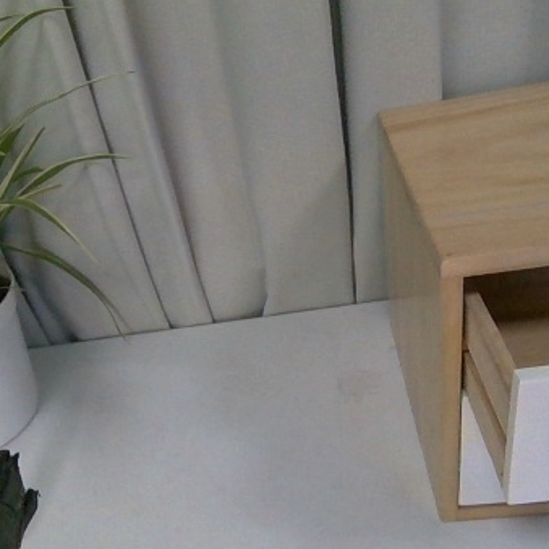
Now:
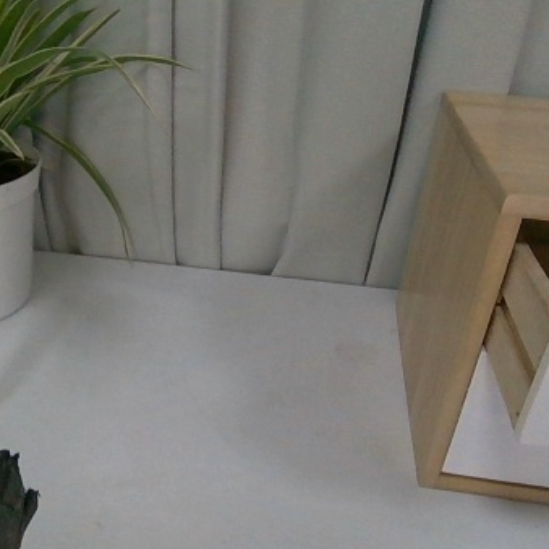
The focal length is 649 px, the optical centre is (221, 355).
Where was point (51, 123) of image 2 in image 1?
[16, 234]
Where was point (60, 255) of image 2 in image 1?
[60, 346]
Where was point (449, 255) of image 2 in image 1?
[415, 294]
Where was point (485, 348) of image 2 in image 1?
[465, 393]
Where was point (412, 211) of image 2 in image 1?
[380, 227]
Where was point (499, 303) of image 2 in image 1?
[466, 351]
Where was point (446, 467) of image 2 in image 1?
[462, 500]
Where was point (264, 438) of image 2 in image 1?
[284, 503]
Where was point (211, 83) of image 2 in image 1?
[152, 163]
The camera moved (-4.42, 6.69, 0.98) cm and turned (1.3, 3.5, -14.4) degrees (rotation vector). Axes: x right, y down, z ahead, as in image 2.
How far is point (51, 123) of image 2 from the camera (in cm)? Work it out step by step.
Match in image 1: (16, 234)
Lens distortion: small
Without the rotation = (16, 234) rotated by (-1.3, -3.5, 14.4) degrees = (9, 194)
Parallax in y = 194 − 123 = 71 px
Pixels from centre = 194 − 355 = -161 px
Depth = (focal length × move down − pixels from centre × move ahead) / parallax = (649 × 6.69 − (-161) × 0.98) / 71 = (4341.81 − (-157.78)) / 71 = 4499.59 / 71 = 63.4 cm
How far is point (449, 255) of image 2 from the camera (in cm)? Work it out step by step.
Match in image 1: (415, 294)
Lens distortion: small
Without the rotation = (415, 294) rotated by (-1.3, -3.5, 14.4) degrees = (380, 354)
Parallax in y = 354 − 255 = 99 px
Pixels from centre = 354 − 355 = -1 px
Depth = (focal length × move down − pixels from centre × move ahead) / parallax = (649 × 6.69 − (-1) × 0.98) / 99 = (4341.81 − (-0.98)) / 99 = 4342.79 / 99 = 43.9 cm
